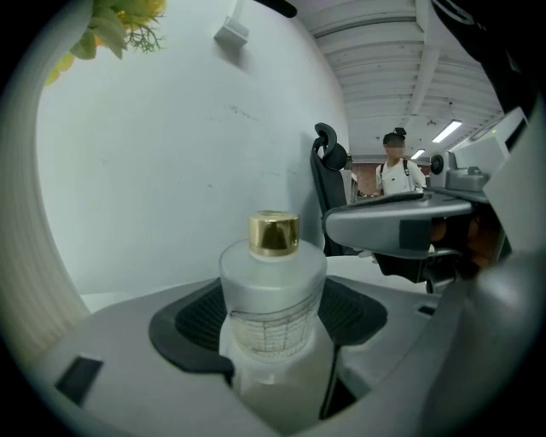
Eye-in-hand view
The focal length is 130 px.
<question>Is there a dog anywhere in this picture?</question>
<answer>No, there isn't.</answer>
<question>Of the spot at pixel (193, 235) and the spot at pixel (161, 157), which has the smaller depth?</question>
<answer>spot at pixel (161, 157)</answer>
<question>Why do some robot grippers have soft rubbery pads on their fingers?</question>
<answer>Soft pads add grip and help keep objects from slipping or being damaged.</answer>
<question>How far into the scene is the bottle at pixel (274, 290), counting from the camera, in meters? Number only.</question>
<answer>0.054</answer>
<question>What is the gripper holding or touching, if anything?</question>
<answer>It appears to have a frosted, whitish bottle between its dark pads.</answer>
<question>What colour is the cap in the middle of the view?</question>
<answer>Shiny gold.</answer>
